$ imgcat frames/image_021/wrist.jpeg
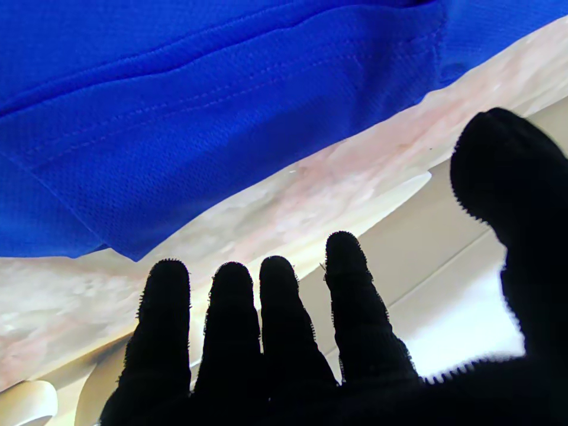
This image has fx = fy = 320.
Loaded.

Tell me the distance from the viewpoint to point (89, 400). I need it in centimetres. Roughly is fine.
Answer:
25
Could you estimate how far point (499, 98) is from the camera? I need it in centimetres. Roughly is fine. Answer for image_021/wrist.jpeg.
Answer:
24
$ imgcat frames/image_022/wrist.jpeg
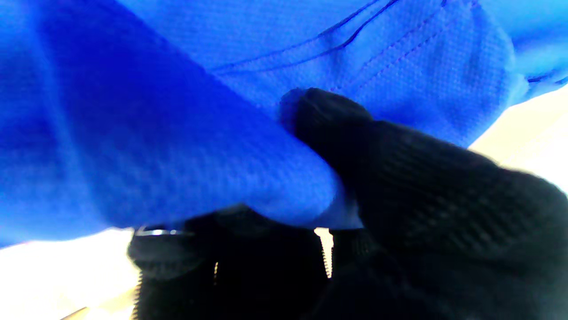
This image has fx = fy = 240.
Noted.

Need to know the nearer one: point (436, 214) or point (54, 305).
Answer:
point (436, 214)
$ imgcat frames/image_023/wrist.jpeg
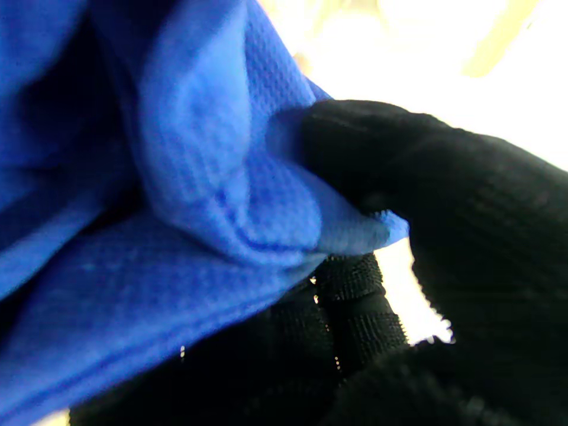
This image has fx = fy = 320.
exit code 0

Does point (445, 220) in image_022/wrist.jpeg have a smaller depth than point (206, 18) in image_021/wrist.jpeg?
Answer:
Yes.
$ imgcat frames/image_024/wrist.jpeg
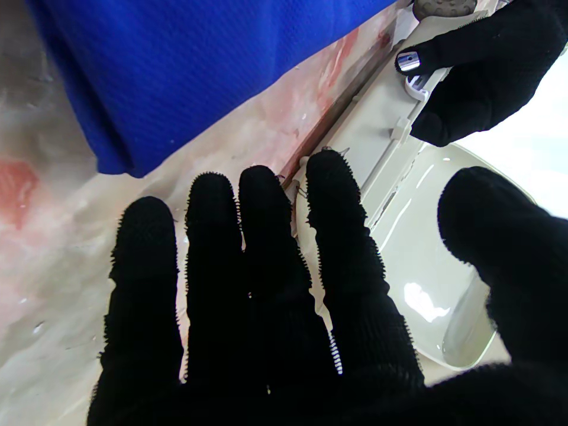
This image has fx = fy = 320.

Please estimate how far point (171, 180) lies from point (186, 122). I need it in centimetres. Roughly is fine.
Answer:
8
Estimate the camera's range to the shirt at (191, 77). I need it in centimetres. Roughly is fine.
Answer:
8
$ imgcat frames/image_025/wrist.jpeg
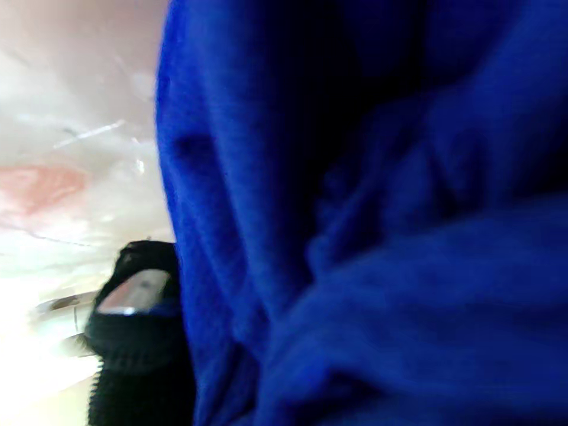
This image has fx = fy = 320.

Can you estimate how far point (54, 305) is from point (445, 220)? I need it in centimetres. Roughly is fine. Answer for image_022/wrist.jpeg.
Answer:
33
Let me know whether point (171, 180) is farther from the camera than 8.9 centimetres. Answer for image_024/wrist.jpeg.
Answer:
Yes.
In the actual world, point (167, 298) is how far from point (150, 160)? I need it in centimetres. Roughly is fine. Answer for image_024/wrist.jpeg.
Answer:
4
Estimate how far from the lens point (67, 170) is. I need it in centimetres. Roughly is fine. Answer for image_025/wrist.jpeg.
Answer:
8
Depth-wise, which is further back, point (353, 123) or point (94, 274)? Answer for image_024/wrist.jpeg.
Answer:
point (353, 123)
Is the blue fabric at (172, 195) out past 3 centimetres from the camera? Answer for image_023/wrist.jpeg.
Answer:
Yes.
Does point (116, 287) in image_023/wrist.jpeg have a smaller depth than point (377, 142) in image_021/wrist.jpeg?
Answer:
Yes.
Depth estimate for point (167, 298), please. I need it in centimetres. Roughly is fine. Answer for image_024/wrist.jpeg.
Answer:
10
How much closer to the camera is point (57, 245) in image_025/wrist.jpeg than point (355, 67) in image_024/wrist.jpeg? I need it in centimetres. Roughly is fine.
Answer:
18
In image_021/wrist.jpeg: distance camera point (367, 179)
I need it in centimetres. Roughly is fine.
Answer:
26
